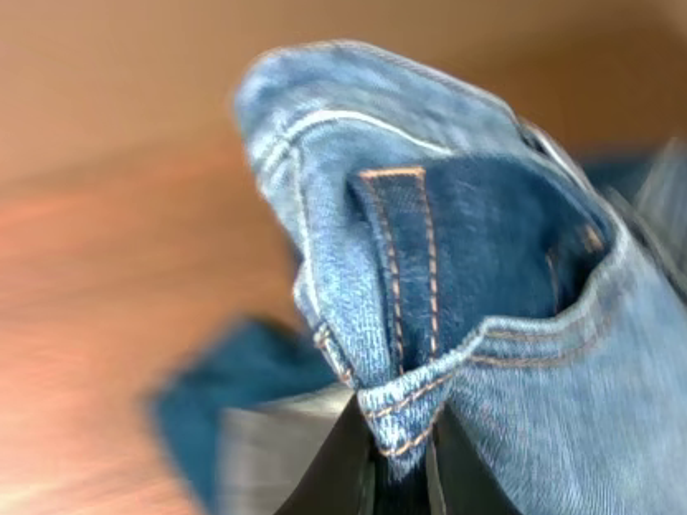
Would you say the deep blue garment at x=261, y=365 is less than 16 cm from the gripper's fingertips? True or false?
false

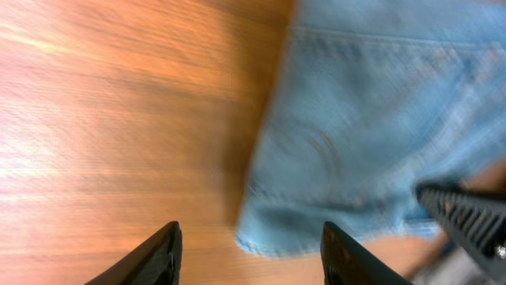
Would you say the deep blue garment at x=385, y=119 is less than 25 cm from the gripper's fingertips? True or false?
true

